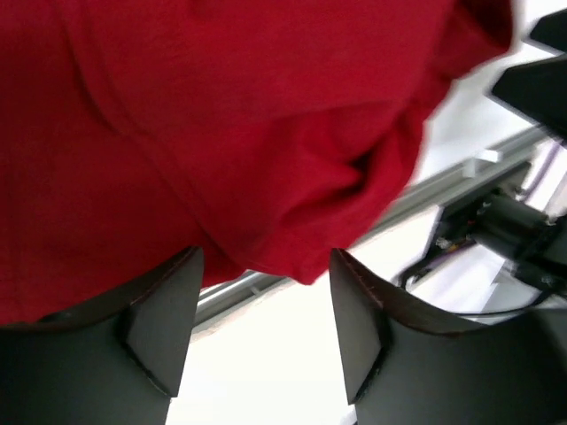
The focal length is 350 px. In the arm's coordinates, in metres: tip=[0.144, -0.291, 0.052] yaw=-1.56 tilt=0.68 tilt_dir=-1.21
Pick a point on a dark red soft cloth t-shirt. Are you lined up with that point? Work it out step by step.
Dark red soft cloth t-shirt: at (246, 130)
Spot straight below the gripper: (228, 219)
Error right in the picture ≈ 0.012 m
Error up in the picture ≈ 0.043 m
Picture right, in the arm's axes = (cos(yaw), sin(yaw)) = (cos(-1.56), sin(-1.56)) = (0.011, -1.000)
Picture up, in the arm's axes = (-sin(yaw), cos(yaw)) = (1.000, 0.011)
Move = error right × picture right + error up × picture up = 0.012 × (0.011, -1.000) + 0.043 × (1.000, 0.011) = (0.043, -0.012) m
Target = tip + move = (0.144, -0.291) + (0.043, -0.012) = (0.187, -0.303) m
Length of the move = √(0.043² + (-0.012)²) = 0.045 m
Lined up (within 0.02 m)? 0.045 ≥ 0.02, so no
